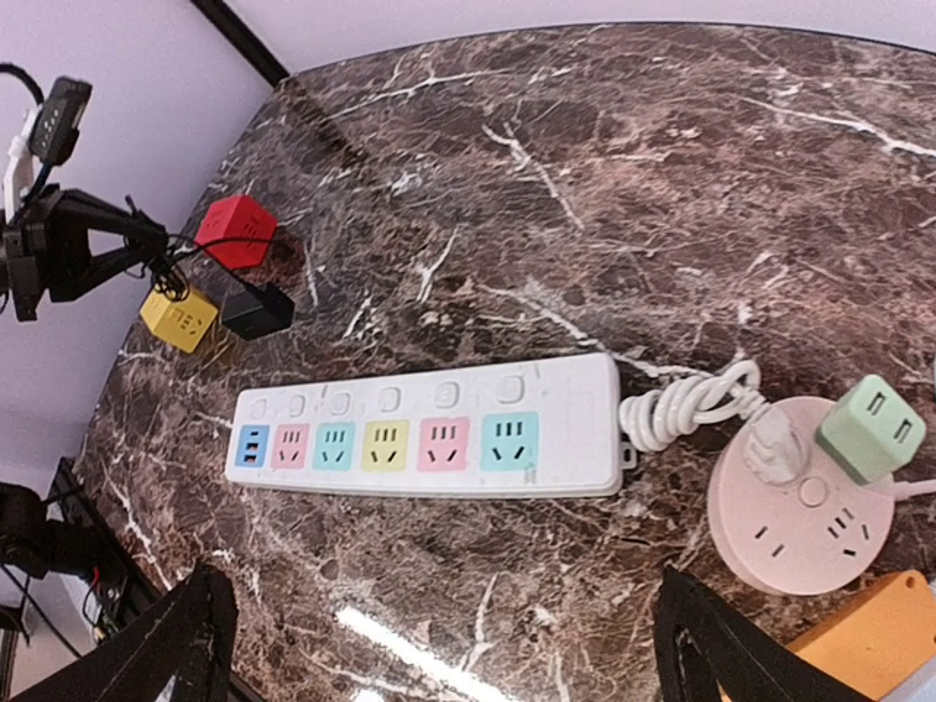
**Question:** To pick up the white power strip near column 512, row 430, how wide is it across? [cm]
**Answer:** roughly 7.9 centimeters

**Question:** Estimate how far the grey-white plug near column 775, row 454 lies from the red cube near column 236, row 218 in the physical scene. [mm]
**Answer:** roughly 502 millimeters

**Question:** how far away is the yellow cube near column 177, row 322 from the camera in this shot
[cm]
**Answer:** roughly 47.6 centimeters

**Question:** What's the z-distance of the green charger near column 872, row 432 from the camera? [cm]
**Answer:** roughly 15.7 centimeters

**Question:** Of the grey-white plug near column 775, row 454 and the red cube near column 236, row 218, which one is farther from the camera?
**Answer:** the red cube

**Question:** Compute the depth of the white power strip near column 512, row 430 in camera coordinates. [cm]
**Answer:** roughly 27.9 centimeters

